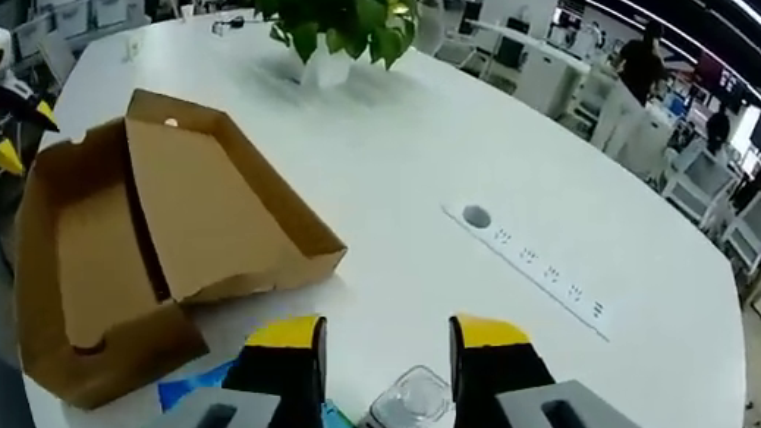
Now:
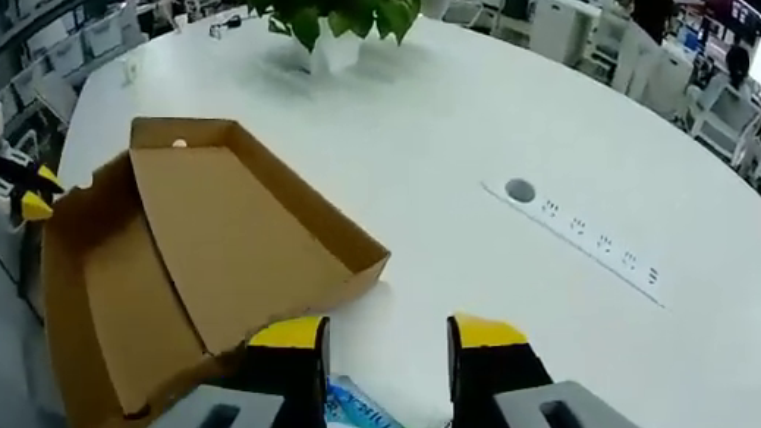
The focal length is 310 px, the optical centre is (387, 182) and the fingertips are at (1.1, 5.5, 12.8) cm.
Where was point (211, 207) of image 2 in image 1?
[194, 182]
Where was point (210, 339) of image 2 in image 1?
[175, 287]
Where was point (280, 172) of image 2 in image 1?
[259, 165]
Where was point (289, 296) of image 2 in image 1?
[250, 267]
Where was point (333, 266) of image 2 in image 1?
[289, 249]
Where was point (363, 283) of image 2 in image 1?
[318, 271]
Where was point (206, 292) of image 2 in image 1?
[179, 248]
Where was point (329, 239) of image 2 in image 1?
[293, 229]
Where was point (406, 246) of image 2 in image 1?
[365, 248]
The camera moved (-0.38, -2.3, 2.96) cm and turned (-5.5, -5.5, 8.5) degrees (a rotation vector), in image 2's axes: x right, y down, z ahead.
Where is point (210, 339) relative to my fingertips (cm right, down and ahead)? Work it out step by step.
In image 1: (175, 287)
Lens distortion: too large to triangulate
Depth ≈ 14.5 cm
Right of the camera ≈ -10.5 cm
Down from the camera ≈ 9.4 cm
Offset = (right, down, depth) − fingertips = (-10.5, 9.4, 14.5) − (1.1, 5.5, 12.8) = (-11.6, 3.9, 1.7) cm
Between the fingers? no
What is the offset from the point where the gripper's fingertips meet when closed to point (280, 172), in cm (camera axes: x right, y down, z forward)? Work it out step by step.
In image 1: (259, 165)
Lens distortion: too large to triangulate
Depth ≈ 32.4 cm
Right of the camera ≈ -11.6 cm
Down from the camera ≈ -1.1 cm
Offset = (right, down, depth) − fingertips = (-11.6, -1.1, 32.4) − (1.1, 5.5, 12.8) = (-12.7, -6.6, 19.6) cm
Between the fingers? no
